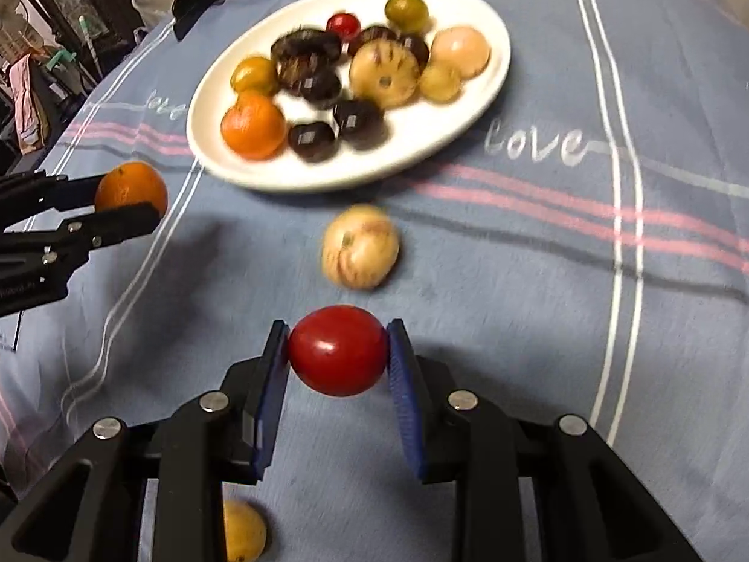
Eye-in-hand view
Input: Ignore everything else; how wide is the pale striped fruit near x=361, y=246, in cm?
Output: 3.9 centimetres
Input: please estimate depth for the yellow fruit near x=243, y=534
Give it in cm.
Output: 12.4 centimetres
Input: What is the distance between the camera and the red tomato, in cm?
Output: 10.6 centimetres
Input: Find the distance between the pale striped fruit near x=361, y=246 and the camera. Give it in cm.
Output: 17.6 centimetres
